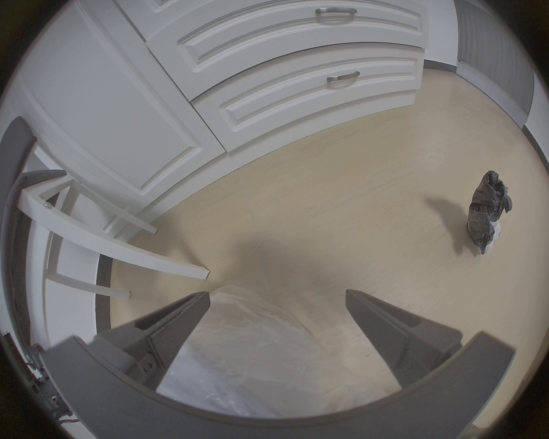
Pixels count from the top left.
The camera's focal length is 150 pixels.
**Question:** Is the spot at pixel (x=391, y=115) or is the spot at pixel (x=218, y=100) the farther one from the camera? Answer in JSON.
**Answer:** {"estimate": "spot at pixel (x=391, y=115)"}

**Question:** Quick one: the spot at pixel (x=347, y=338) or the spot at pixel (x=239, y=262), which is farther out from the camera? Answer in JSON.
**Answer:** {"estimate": "spot at pixel (x=239, y=262)"}

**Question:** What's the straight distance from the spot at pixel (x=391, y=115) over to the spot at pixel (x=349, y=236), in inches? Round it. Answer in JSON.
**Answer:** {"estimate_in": 20}

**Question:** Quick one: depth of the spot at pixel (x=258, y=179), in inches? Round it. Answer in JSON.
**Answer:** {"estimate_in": 17}

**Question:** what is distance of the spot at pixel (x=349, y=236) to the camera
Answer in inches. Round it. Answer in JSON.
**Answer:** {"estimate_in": 12}

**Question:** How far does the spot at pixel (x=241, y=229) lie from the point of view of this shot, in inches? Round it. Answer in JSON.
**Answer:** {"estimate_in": 15}

